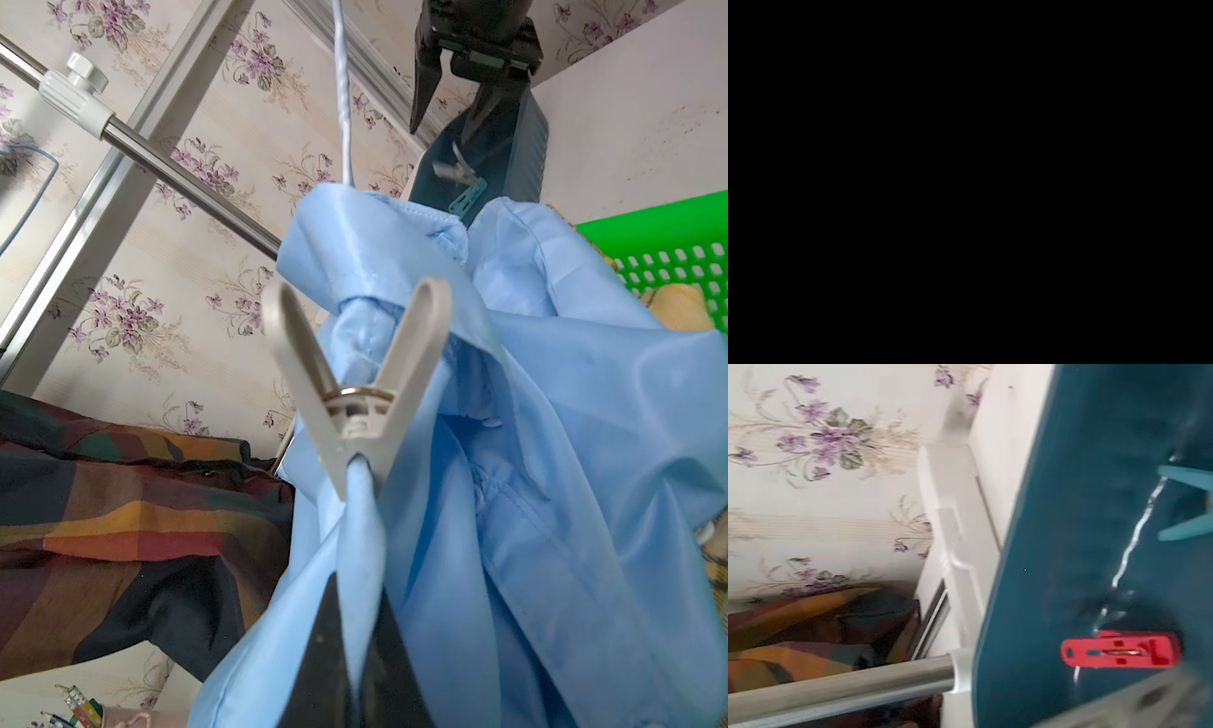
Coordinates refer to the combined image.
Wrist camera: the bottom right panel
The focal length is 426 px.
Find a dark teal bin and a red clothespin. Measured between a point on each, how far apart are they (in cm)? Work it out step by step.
Dark teal bin: at (1050, 483), depth ≈ 18.8 cm
Red clothespin: at (1119, 649), depth ≈ 19.7 cm
Offset across the image ≈ 7.7 cm
Depth offset = 19.7 - 18.8 = 0.9 cm
Total distance = √(offset across the image² + depth offset²) = √(7.7² + 0.9²) = 7.8 cm
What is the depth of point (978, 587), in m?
0.316
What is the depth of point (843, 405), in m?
0.397
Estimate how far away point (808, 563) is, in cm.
52.9
